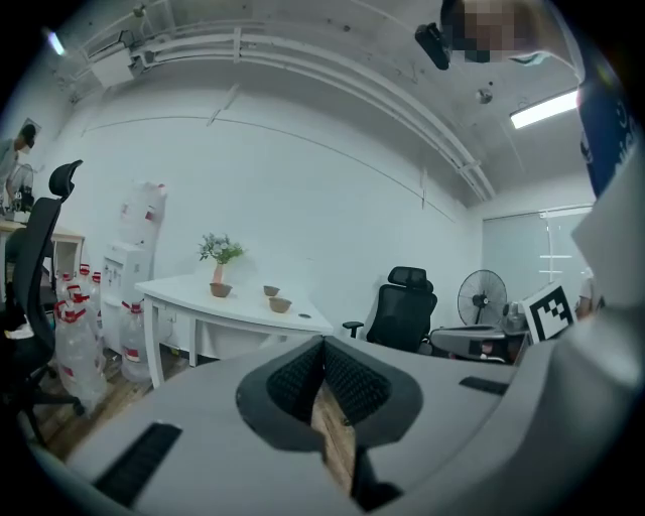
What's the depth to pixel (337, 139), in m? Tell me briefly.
The depth of pixel (337, 139) is 1.367 m.

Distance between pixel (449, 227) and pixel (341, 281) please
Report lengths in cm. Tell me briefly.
Measured point to point, pixel (449, 227) and pixel (341, 281) are 203.0 cm apart.

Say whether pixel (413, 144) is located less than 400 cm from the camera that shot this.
yes

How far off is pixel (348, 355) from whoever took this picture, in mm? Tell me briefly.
From the viewpoint of this photo, pixel (348, 355) is 79 mm away.

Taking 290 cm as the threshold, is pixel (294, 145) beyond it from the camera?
no

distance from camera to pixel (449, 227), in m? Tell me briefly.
Pixel (449, 227) sits 1.914 m from the camera.

